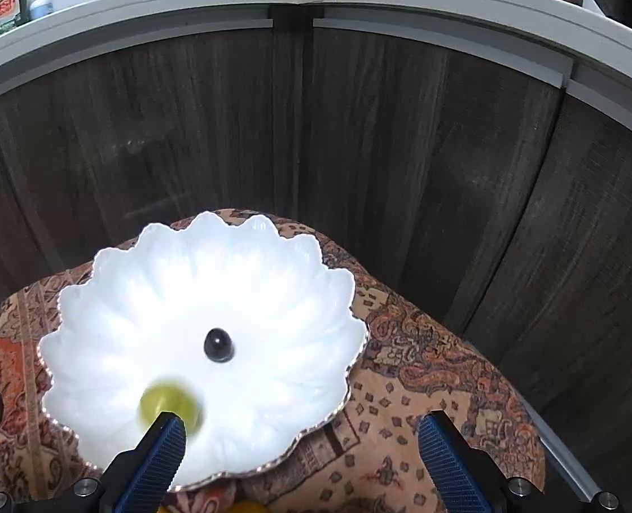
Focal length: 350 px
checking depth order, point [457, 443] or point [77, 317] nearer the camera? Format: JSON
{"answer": "point [457, 443]"}
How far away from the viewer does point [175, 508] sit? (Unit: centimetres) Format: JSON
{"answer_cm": 19.6}
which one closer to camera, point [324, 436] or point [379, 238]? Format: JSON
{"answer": "point [324, 436]"}
